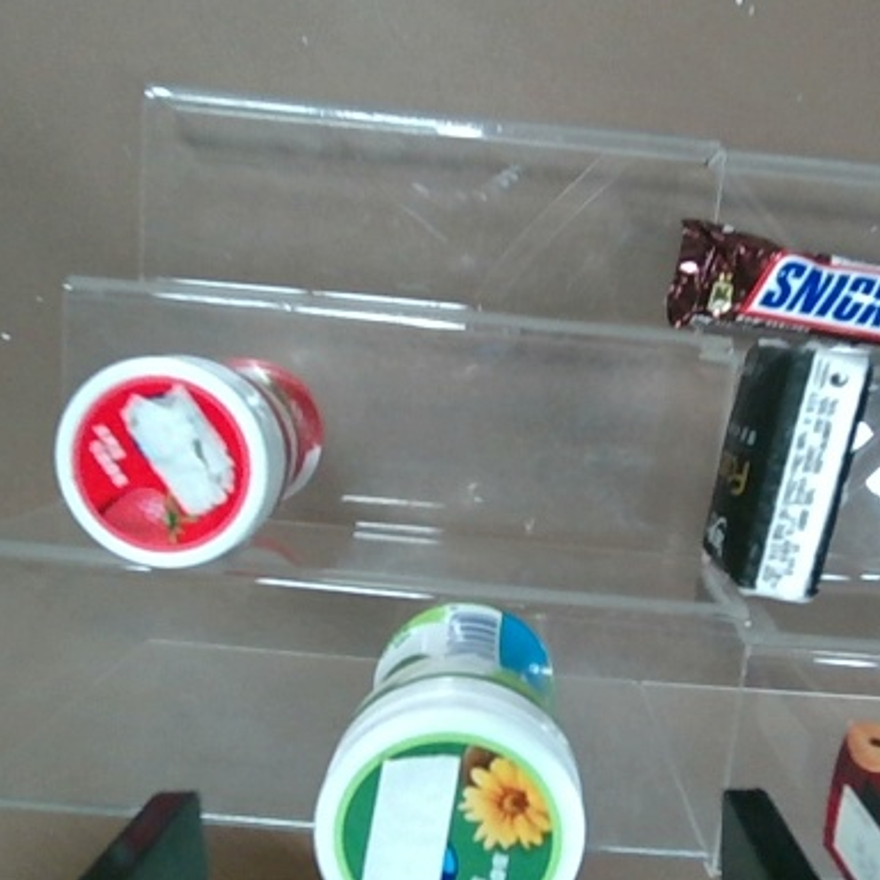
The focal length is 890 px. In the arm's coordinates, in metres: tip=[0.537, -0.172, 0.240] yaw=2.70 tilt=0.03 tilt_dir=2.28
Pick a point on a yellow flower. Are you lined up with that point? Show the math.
Yellow flower: at (503, 803)
Going straight down, the gripper lands at: (469, 750)
Error right in the image: about 0.006 m
Error up in the image: about -0.011 m
Image right, in the arm's axes = (cos(yaw), sin(yaw)) = (cos(2.70), sin(2.70)) = (-0.904, 0.427)
Image up, in the arm's axes = (-sin(yaw), cos(yaw)) = (-0.427, -0.904)
Move = error right * image right + error up * image up = 0.006 * (-0.904, 0.427) + (-0.011) * (-0.427, -0.904) = (-0.001, 0.013) m
Target = tip + move = (0.537, -0.172) + (-0.001, 0.013) = (0.536, -0.159) m
Distance to move = sqrt((-0.001)^2 + 0.013^2) = 0.013 m
Lined up (within 0.02 m)? 0.013 < 0.02, so yes
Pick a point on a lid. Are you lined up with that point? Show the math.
Lid: at (168, 450)
Going straight down, the gripper lands at: (469, 750)
Error right in the image: about -0.077 m
Error up in the image: about 0.057 m
Image right, in the arm's axes = (cos(yaw), sin(yaw)) = (cos(2.70), sin(2.70)) = (-0.904, 0.427)
Image up, in the arm's axes = (-sin(yaw), cos(yaw)) = (-0.427, -0.904)
Move = error right * image right + error up * image up = -0.077 * (-0.904, 0.427) + 0.057 * (-0.427, -0.904) = (0.045, -0.084) m
Target = tip + move = (0.537, -0.172) + (0.045, -0.084) = (0.582, -0.256) m
Distance to move = sqrt(0.045^2 + (-0.084)^2) = 0.095 m
Lined up (within 0.02 m)? 0.095 >= 0.02, so no
